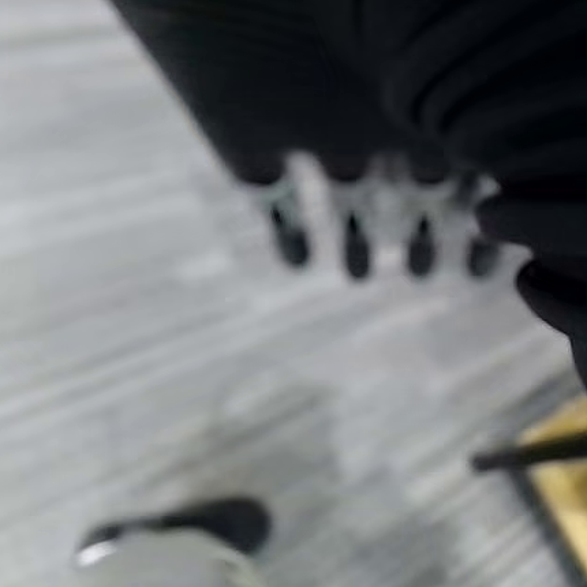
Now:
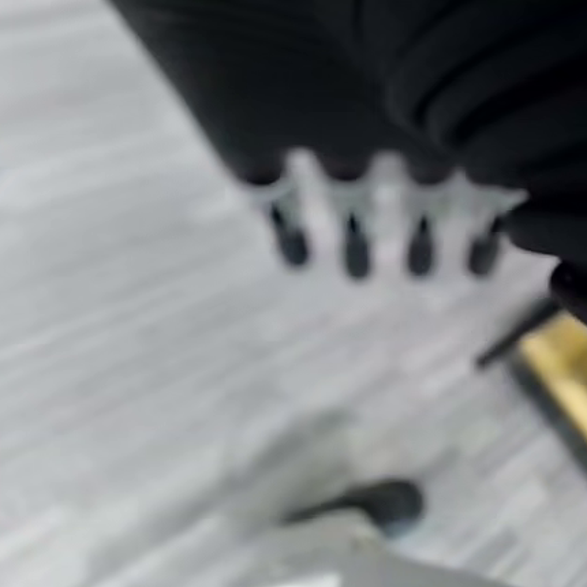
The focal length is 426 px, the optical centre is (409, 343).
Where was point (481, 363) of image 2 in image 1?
[480, 468]
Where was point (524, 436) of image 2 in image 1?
[517, 554]
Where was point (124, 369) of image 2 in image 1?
[75, 450]
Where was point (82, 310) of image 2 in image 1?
[37, 376]
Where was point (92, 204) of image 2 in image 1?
[66, 250]
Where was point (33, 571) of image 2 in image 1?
out of view
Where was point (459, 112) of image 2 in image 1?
on the gripper
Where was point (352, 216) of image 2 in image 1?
on the gripper
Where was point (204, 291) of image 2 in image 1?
[179, 361]
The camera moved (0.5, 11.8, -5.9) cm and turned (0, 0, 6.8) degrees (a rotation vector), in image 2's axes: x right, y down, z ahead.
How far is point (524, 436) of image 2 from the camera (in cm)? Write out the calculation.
Match in image 1: (517, 554)
Lens distortion: small
Without the rotation = (517, 554) rotated by (0, 0, -6.8) degrees = (541, 540)
Disparity in y = 540 − 436 = 104 px
Pixels from centre = 540 − 343 = 197 px
Depth = (focal length × move down − pixels from centre × move ahead) / disparity = (426 × 11.8 − 197 × (-5.9)) / 104 = (5026.8 − (-1162.3)) / 104 = 6189.1 / 104 = 59.5 cm
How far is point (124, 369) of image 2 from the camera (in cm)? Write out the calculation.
Match in image 1: (75, 450)
Lens distortion: small
Without the rotation = (75, 450) rotated by (0, 0, -6.8) degrees = (90, 489)
Disparity in y = 489 − 369 = 120 px
Pixels from centre = 489 − 343 = 146 px
Depth = (focal length × move down − pixels from centre × move ahead) / disparity = (426 × 11.8 − 146 × (-5.9)) / 120 = (5026.8 − (-861.4)) / 120 = 5888.2 / 120 = 49.1 cm
